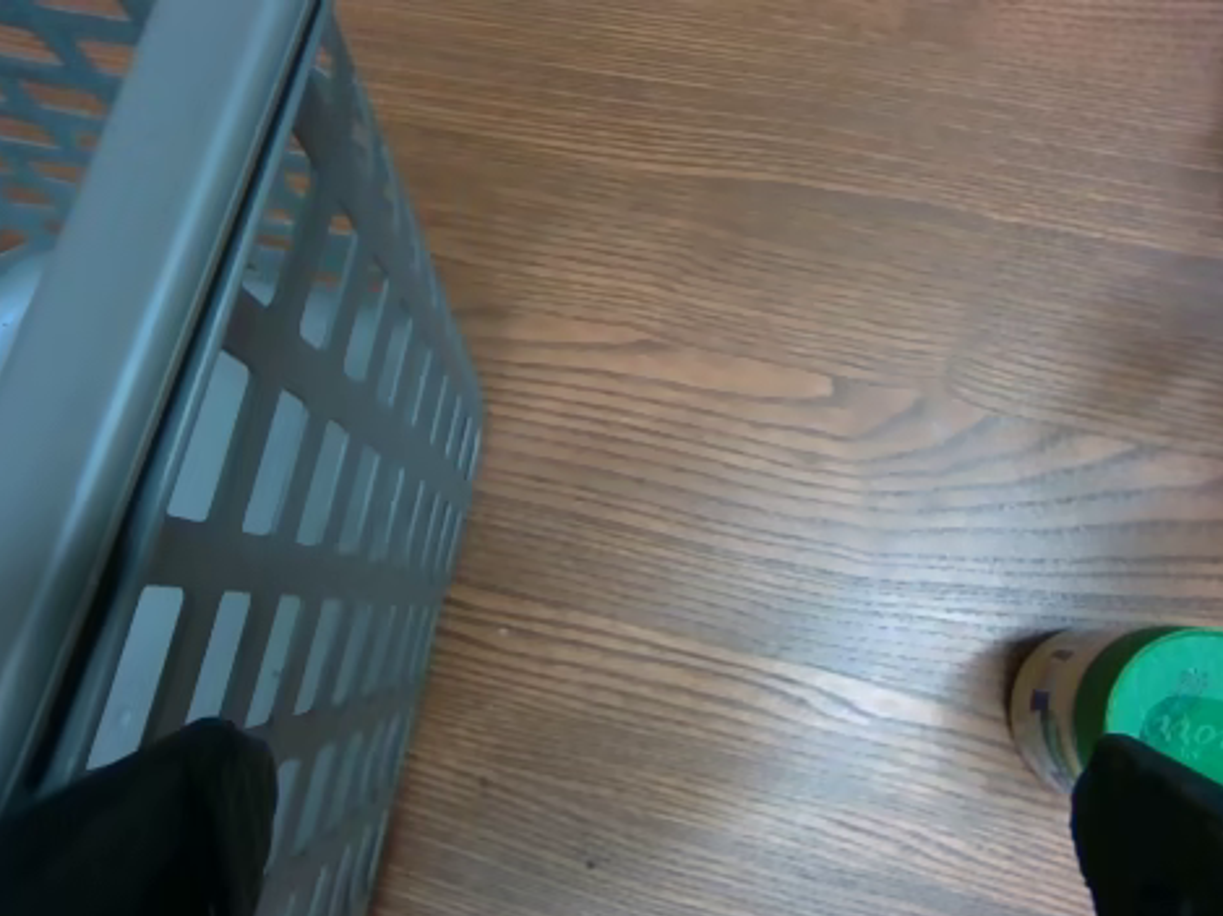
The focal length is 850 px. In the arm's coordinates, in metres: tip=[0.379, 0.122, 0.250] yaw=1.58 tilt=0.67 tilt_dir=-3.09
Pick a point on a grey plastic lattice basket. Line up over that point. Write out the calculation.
Grey plastic lattice basket: pixel (152, 413)
Where the gripper would land: (679, 688)
Error right in the picture ≈ -0.050 m
Error up in the picture ≈ 0.035 m
Picture right, in the arm's axes = (cos(yaw), sin(yaw)) = (cos(1.58), sin(1.58)) = (-0.009, 1.000)
Picture up, in the arm's axes = (-sin(yaw), cos(yaw)) = (-1.000, -0.009)
Move = error right · picture right + error up · picture up = -0.050 · (-0.009, 1.000) + 0.035 · (-1.000, -0.009) = (-0.035, -0.050) m
New position = tip + move = (0.379, 0.122) + (-0.035, -0.050) = (0.344, 0.072) m
Distance to move = √((-0.035)² + (-0.050)²) = 0.061 m
Lined up to begin with (within 0.02 m)? 0.061 ≥ 0.02, so no
